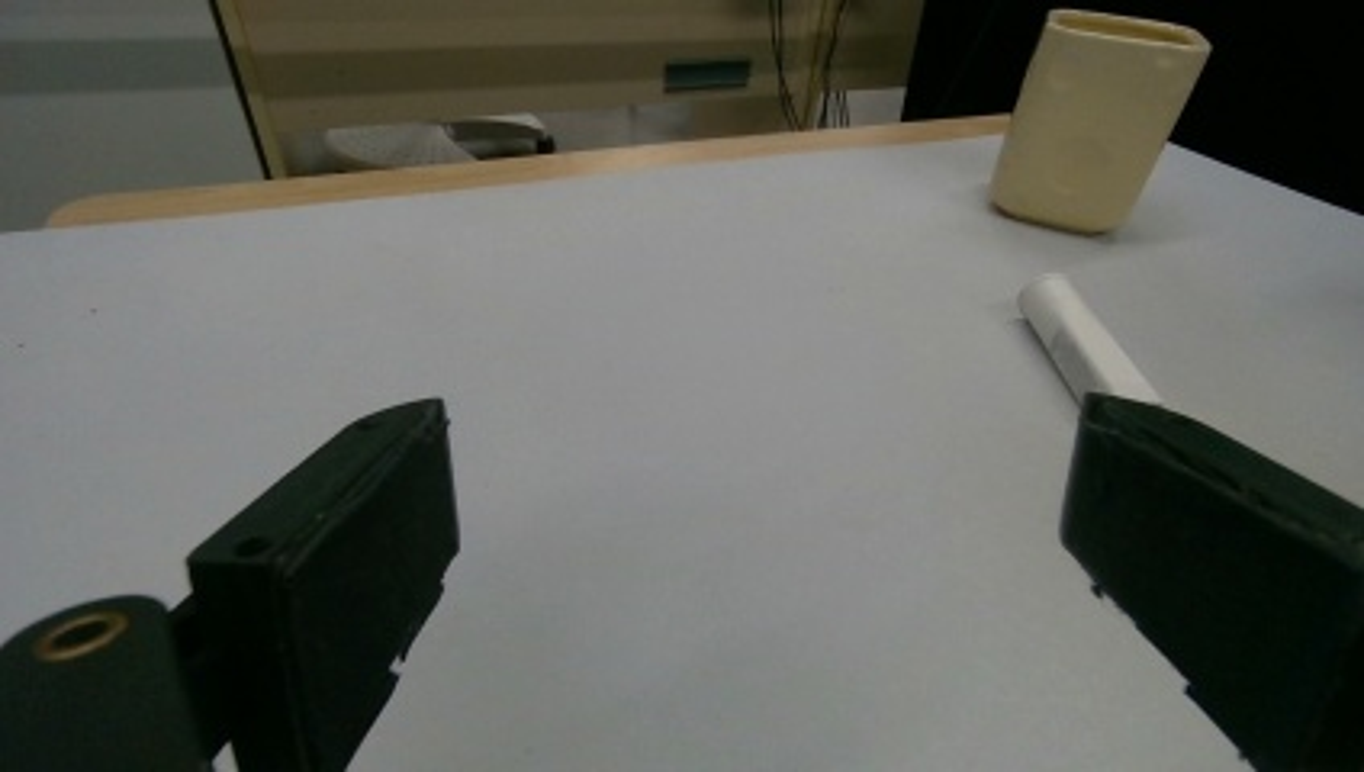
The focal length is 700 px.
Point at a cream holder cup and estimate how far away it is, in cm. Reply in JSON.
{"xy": [1114, 69], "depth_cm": 37.0}
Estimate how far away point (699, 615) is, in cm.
20.3
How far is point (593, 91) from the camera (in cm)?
148.4
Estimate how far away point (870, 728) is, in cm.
17.9
